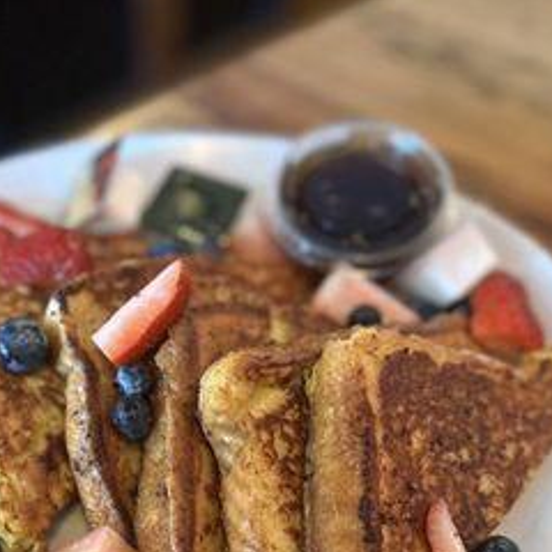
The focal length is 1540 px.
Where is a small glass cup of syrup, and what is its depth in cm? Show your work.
Position in the image: (362, 196)
Opposite edges: (274, 205), (451, 187)
Apparent size = √((451 - 274)² + (205 - 187)²) = 178 px
True size ≈ 6.2 cm
Depth = focal length · true size / apparent size = 1540 · 6.2 / 178 = 53.6 cm
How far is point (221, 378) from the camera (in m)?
0.429
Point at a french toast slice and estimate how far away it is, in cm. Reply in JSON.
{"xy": [408, 468], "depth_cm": 43.8}
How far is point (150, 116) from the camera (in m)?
0.622
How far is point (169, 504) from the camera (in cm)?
42.8
